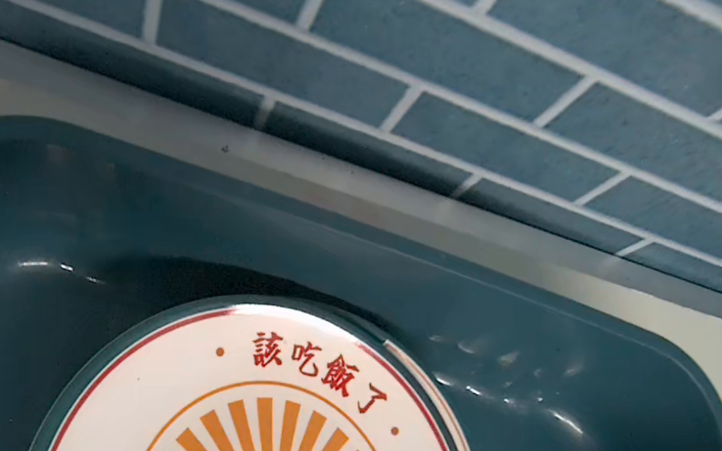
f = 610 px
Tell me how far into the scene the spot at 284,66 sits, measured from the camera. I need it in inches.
Maybe 12.3in.
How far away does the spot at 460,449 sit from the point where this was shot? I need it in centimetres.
Approximately 25.3cm.
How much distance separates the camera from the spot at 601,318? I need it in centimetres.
It's about 27.9cm away.
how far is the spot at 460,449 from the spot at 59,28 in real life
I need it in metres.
Roughly 0.258m.
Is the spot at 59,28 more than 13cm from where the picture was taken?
Yep
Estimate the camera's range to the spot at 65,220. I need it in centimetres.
The camera is 23.2cm from the spot at 65,220.
